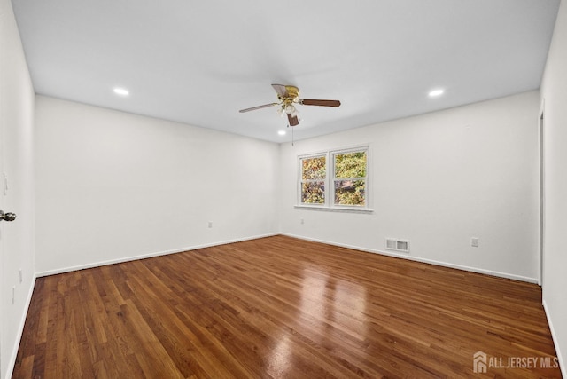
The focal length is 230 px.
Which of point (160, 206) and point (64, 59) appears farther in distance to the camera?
point (160, 206)

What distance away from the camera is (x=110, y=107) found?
3.73 meters

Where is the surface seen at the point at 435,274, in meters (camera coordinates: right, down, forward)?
(2.16, 1.21, 3.29)

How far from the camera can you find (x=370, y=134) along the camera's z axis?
4.60 metres

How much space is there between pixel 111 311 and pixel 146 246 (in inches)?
78.4

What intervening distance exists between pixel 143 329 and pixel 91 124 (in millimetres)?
3246

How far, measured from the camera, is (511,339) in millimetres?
1855

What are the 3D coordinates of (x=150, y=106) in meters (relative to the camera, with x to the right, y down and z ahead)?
(-2.10, -1.31, 3.65)

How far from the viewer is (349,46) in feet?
7.06

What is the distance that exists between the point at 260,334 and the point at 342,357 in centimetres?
66

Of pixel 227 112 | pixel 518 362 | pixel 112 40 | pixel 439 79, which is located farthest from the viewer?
pixel 227 112

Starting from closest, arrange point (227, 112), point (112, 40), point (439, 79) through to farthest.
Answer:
point (112, 40) → point (439, 79) → point (227, 112)

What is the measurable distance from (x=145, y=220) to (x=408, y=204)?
15.3 feet

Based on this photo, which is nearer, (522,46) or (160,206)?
(522,46)

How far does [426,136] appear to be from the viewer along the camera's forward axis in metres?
3.89

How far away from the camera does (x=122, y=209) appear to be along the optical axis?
387cm

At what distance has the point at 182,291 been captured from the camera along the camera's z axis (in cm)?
272

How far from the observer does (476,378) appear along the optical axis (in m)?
1.46

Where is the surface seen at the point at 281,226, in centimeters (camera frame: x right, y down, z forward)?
(-6, 102, 638)

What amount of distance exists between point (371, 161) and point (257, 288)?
3229 millimetres

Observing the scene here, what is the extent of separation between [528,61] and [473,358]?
285 cm

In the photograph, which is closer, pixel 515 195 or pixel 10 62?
pixel 10 62

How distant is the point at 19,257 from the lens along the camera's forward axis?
6.57 feet
